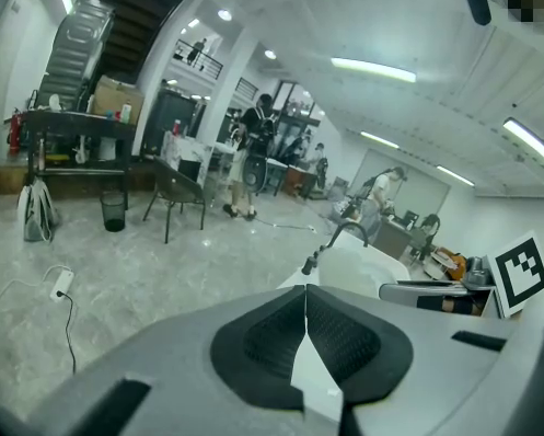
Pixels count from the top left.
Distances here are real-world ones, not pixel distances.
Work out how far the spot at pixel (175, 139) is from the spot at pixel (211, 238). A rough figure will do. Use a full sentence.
The distance from the spot at pixel (175, 139) to the spot at pixel (211, 238) is 1.1 m.
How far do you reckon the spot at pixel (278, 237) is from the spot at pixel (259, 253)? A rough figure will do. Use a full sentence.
Between the spot at pixel (278, 237) and the spot at pixel (259, 253), the distance is 0.5 m.
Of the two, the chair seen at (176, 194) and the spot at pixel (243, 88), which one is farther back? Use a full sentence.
Depth comparison of the chair seen at (176, 194) and the spot at pixel (243, 88): the farther is the spot at pixel (243, 88).
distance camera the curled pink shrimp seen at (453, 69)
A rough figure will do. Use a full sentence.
I don't see the curled pink shrimp anywhere in the frame.
